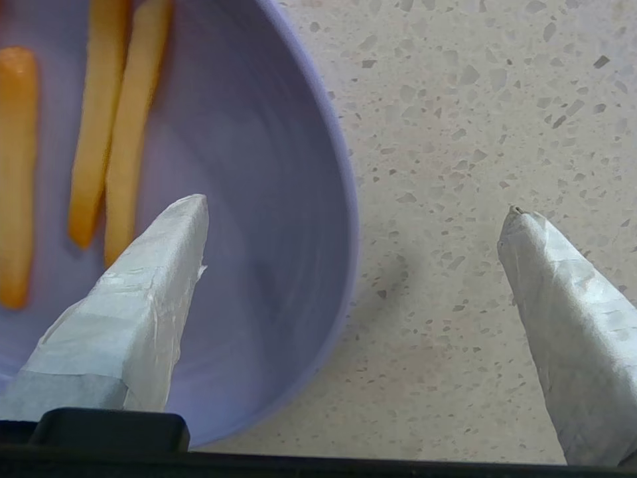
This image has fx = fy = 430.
From where the picture was taken, the bare speckled countertop near 519,100 is about 123 mm away.
The surface at 69,212 sits 142 mm from the camera.
The direct distance between the surface at 475,194 and the bare speckled countertop near 519,100 works out to 31 mm.
The range from the camera to the surface at 475,194 is 139 mm.
The surface at 314,196 lies at a distance from the surface at 444,345 of about 88 mm.
